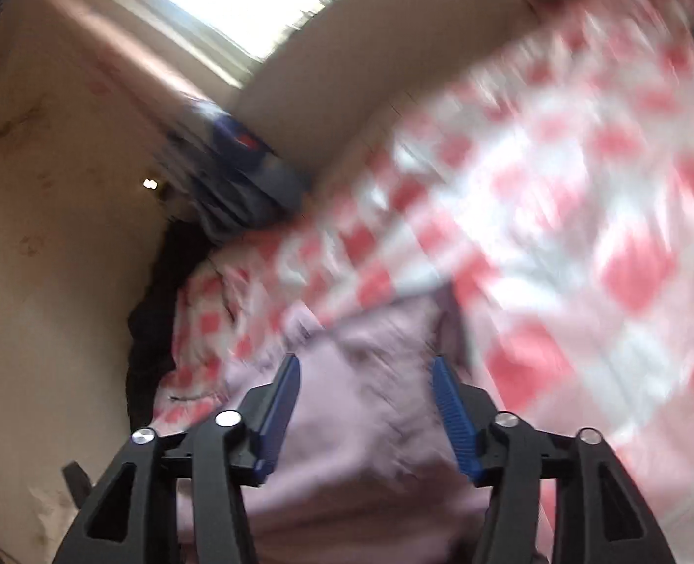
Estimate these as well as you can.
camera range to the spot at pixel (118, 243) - 99.4 cm
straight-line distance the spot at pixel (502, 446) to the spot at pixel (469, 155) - 43.8 cm
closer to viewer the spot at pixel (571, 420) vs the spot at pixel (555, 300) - The spot at pixel (571, 420)
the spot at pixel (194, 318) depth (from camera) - 69.6 cm
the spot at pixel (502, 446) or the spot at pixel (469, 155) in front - The spot at pixel (502, 446)
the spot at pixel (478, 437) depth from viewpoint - 7.0 cm
